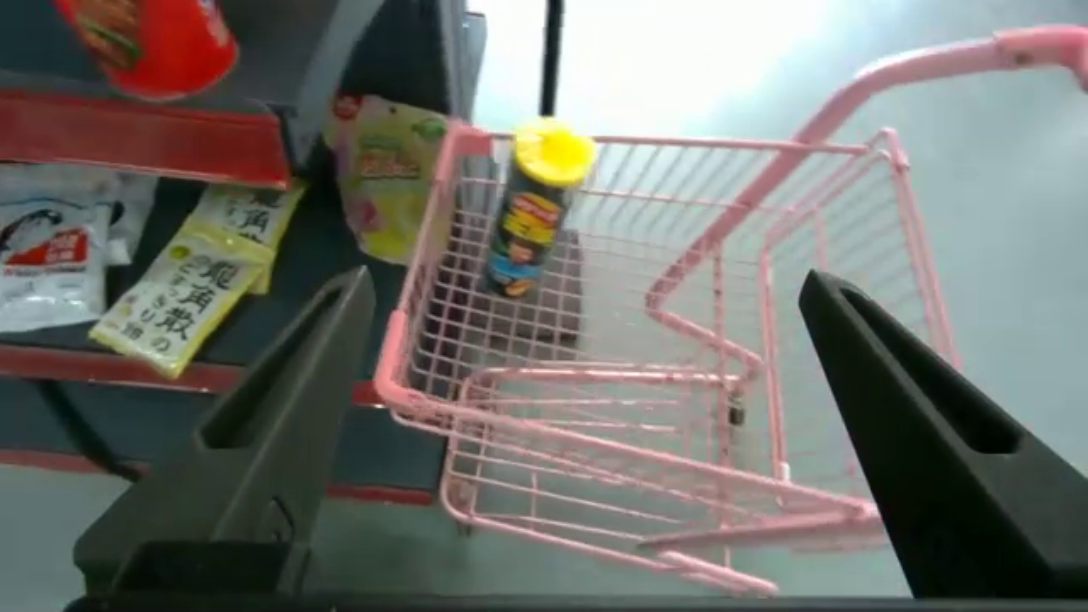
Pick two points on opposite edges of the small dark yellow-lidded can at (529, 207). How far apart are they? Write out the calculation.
Actual size ≈ 5.7 cm
Opposite edges: (503, 195), (562, 223)
Size in the image = √((562 - 503)² + (223 - 195)²) = 65 px
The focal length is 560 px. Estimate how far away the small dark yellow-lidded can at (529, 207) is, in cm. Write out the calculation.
Depth = focal length × actual size / size in the image = 560 × 5.7 / 65 = 49.1 cm
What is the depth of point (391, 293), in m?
0.717
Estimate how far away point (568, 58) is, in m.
1.785
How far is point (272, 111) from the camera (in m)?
0.292
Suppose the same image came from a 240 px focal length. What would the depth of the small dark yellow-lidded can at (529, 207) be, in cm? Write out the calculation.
Depth = focal length × actual size / size in the image = 240 × 5.7 / 65 = 21.0 cm
